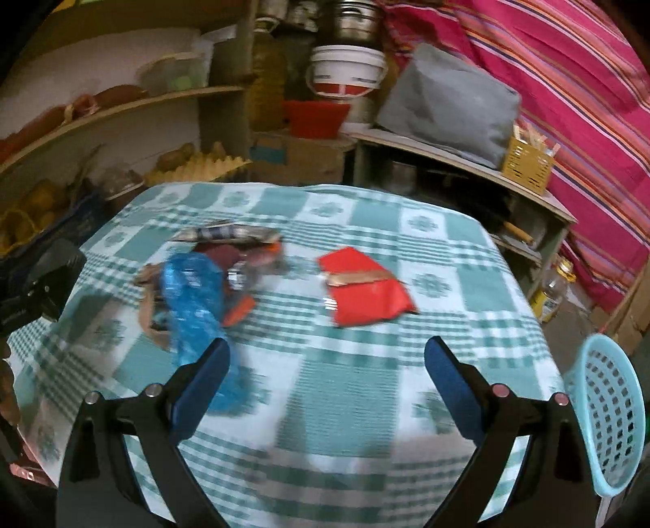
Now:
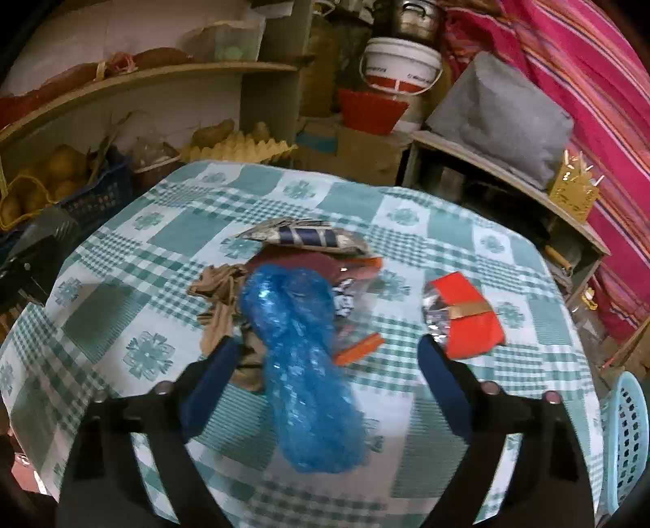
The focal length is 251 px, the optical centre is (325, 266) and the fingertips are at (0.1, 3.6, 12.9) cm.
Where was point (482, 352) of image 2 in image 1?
[381, 319]
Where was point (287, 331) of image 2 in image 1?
[181, 298]
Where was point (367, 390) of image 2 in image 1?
[260, 352]
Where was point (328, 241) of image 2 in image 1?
[230, 234]
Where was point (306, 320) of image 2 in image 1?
[194, 289]
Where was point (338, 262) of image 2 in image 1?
[243, 250]
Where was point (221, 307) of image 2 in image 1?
[153, 292]
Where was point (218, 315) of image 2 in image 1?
[150, 297]
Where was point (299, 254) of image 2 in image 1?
[213, 247]
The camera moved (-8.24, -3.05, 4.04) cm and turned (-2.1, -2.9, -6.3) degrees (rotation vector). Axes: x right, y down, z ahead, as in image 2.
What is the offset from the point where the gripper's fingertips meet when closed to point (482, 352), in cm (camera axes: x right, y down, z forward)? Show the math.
Match in image 1: (381, 319)
Lens distortion: too large to triangulate
Estimated depth: about 18.5 cm
Right of the camera: about 14.2 cm
Down from the camera: about 7.8 cm
Offset = (right, down, depth) - fingertips = (14.2, 7.8, 18.5) - (0.1, 3.6, 12.9) = (14.1, 4.2, 5.6) cm
Between the fingers? no
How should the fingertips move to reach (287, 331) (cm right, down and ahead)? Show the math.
Match in image 1: (181, 298)
Lens distortion: too large to triangulate
Estimated depth: about 13.2 cm
Right of the camera = (x - centre x) * depth / focal length = (287 - 325) * 13.2 / 251 = -2.0 cm
Down from the camera = (y - centre y) * depth / focal length = (331 - 266) * 13.2 / 251 = 3.4 cm
Offset = (right, down, depth) - fingertips = (-2.0, 3.4, 13.2) - (0.1, 3.6, 12.9) = (-2.1, -0.2, 0.3) cm
Between the fingers? maybe
